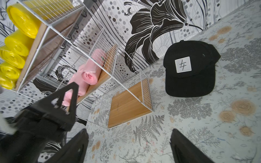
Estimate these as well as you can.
Relative to my fingertips, how far to the side is the black cap @ (189, 78) (cm)? A rough figure will do. Spell it out. -> Twenty-two centimetres right
Along the gripper's pointing direction, how far is the fingertip plane from the black cap @ (189, 78) (cm)? A rough figure will do. Spell it out. -> Twenty-five centimetres
